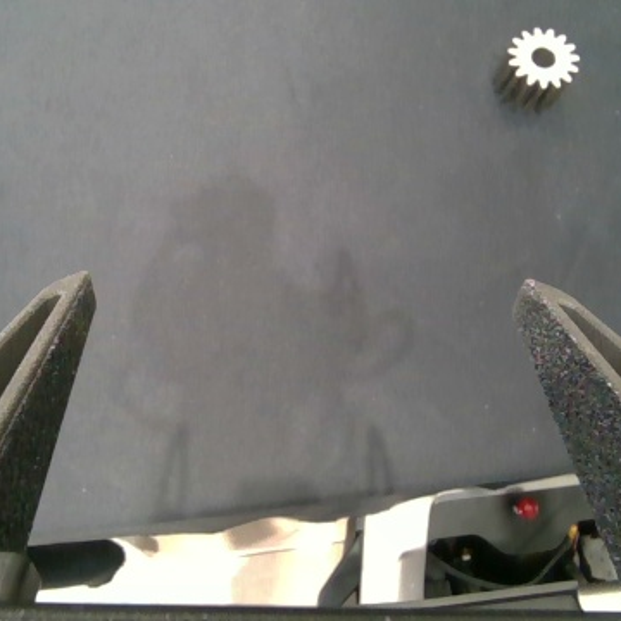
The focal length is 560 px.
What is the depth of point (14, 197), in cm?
34.2
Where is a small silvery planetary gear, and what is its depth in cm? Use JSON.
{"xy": [540, 62], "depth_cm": 34.6}
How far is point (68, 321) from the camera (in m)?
0.11
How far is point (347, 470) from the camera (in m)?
0.30
